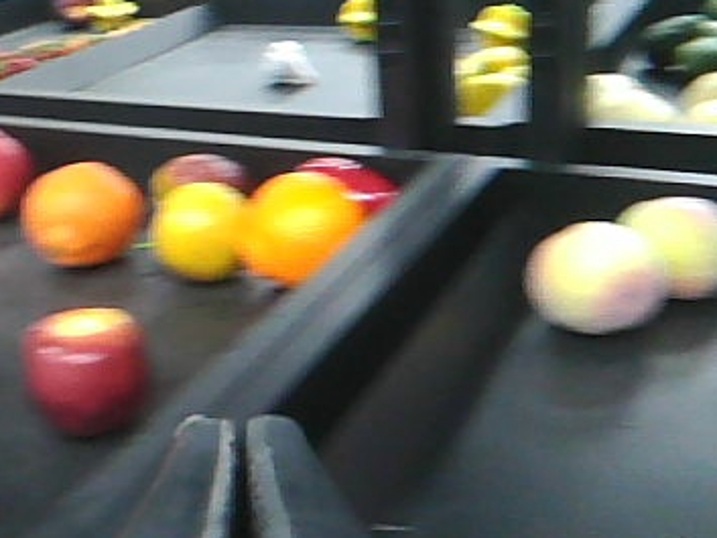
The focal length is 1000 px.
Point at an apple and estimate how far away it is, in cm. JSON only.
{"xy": [82, 354], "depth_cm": 61.1}
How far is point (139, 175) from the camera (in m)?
1.056
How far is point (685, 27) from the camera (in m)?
1.277
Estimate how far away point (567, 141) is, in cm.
85.1
